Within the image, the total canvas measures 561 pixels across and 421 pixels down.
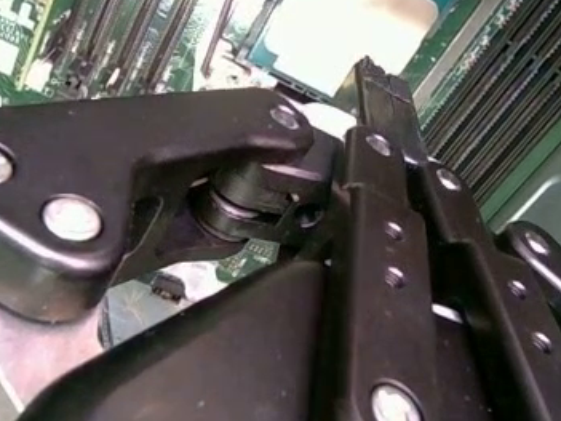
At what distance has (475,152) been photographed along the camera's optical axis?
220mm

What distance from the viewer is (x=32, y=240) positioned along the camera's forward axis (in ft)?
0.220

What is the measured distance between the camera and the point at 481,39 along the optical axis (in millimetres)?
195

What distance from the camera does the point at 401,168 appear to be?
4.75 inches

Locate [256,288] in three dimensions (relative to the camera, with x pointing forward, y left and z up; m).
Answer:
(0.081, 0.003, -0.010)

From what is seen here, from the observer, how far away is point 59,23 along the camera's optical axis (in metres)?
0.186

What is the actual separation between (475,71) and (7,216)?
6.61 inches

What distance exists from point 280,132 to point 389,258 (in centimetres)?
3.4

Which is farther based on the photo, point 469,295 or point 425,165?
point 425,165

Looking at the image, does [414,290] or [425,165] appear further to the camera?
[425,165]

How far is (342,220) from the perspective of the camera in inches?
3.77

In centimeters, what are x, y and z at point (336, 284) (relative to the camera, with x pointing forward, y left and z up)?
(8.2, -0.7, -0.9)

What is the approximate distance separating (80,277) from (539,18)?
0.171m

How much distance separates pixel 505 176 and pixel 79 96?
15.0 cm

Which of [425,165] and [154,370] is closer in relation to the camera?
[154,370]

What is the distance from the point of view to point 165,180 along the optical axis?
0.095 m

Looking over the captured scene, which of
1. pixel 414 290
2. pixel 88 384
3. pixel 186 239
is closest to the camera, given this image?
pixel 88 384

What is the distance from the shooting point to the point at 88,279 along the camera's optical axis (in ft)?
0.229

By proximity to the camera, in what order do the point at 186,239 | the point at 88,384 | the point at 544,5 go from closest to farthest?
the point at 88,384 < the point at 186,239 < the point at 544,5

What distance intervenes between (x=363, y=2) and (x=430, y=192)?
3.32 inches

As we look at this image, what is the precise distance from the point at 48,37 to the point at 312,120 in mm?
84

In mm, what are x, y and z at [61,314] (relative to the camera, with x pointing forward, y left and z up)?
(72, 24, -11)

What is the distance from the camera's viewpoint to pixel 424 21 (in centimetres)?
18.5
